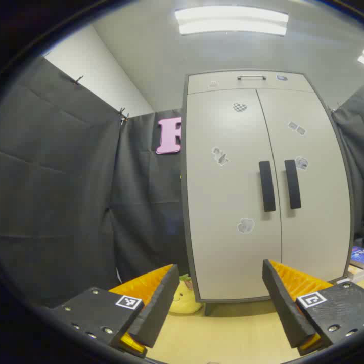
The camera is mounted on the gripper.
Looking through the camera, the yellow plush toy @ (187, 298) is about 19.2in away.
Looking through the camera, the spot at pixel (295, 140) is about 15.7in away.
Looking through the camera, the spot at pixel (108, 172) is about 42.5in away.
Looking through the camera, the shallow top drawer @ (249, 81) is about 19.6in away.
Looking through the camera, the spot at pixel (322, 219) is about 13.1in away.
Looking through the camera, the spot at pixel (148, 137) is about 45.8in away.
